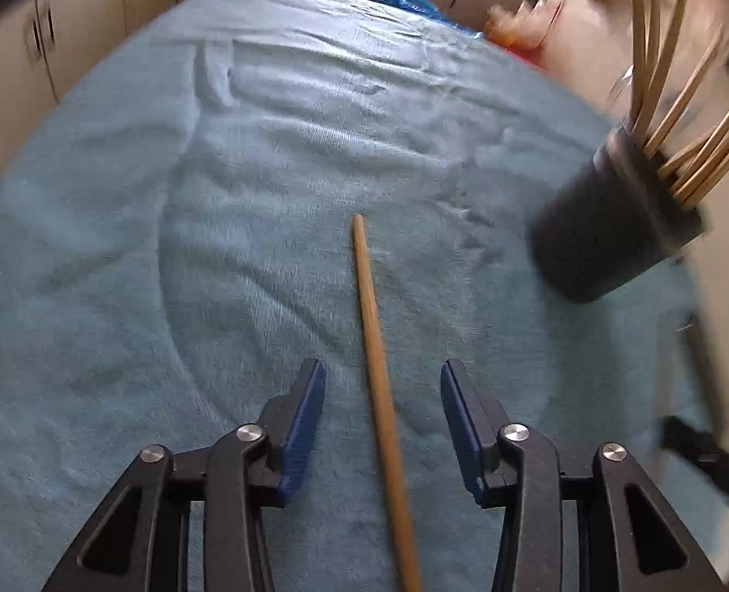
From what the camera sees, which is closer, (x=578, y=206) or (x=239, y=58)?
(x=578, y=206)

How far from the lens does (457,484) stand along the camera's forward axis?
124 mm

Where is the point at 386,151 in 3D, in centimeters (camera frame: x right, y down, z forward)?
(1.2, -8.7, 19.0)

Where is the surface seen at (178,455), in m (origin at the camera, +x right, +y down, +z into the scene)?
(-0.051, 0.043, 0.074)

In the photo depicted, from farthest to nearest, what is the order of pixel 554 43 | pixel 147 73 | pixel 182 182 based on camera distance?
1. pixel 554 43
2. pixel 147 73
3. pixel 182 182

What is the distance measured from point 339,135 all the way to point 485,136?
0.404 feet

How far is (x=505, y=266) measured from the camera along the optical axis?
18.1 cm

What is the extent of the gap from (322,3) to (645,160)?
37.8 cm

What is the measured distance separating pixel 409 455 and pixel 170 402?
0.096 m

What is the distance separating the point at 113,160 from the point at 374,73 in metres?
0.204

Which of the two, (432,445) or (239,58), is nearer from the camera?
(432,445)

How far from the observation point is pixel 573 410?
15.4 centimetres

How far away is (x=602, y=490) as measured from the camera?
5.3 centimetres

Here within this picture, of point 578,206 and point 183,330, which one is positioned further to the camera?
point 578,206

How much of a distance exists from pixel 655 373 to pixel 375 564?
24.5cm

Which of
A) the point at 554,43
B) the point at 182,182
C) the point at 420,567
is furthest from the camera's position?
the point at 554,43

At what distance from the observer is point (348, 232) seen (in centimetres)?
16.0

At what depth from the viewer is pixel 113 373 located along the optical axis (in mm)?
104

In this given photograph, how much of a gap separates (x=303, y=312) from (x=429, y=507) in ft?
0.320

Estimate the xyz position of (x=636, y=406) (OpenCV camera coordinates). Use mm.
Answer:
(188, 81, 169)

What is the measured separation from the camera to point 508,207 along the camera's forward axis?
203 mm

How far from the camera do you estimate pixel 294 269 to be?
0.474 feet

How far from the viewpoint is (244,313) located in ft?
0.429
